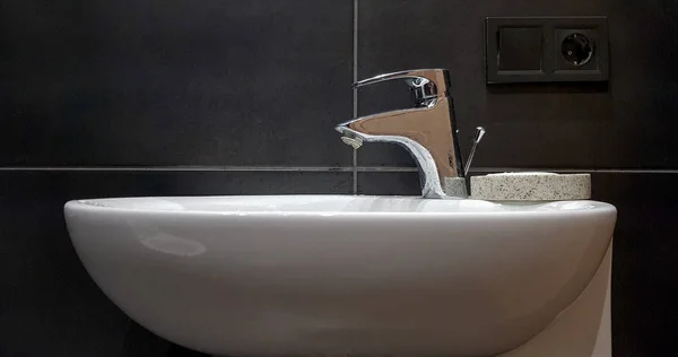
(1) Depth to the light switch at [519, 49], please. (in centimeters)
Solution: 116.2
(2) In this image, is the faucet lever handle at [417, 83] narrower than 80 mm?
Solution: yes
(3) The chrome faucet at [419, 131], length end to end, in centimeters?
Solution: 16.8
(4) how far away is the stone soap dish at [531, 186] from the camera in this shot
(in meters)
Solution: 0.957
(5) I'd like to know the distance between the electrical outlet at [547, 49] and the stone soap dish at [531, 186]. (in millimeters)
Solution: 266
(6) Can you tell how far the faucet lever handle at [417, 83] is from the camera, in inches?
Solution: 42.6
